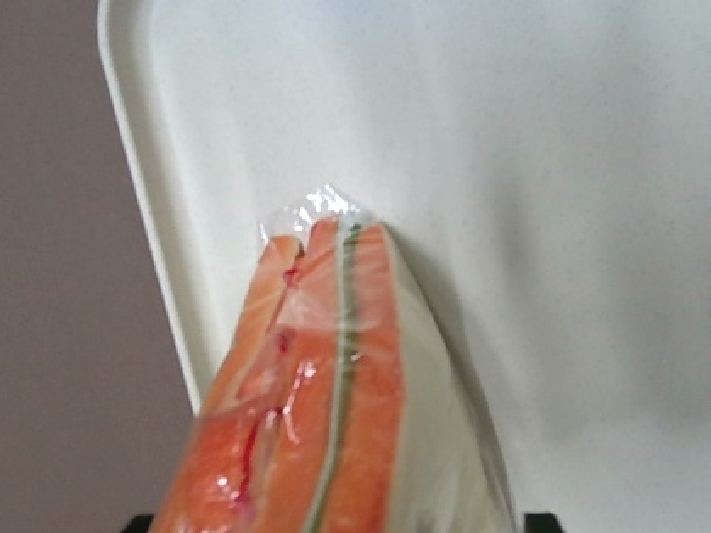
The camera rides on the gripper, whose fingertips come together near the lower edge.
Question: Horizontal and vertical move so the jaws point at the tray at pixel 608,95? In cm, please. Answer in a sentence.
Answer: The alignment correction needed for the tray at pixel 608,95 in the tool frame is 6.8 centimetres right and 10.5 centimetres up.

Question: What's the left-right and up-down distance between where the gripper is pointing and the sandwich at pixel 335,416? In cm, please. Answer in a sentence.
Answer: Aiming the tool tip at the sandwich at pixel 335,416 without moving forward requires 0.1 centimetres left and 3.4 centimetres up.

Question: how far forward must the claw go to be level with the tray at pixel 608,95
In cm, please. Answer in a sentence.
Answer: The fingertips would come level with the tray at pixel 608,95 after a forward move of 3.4 centimetres.

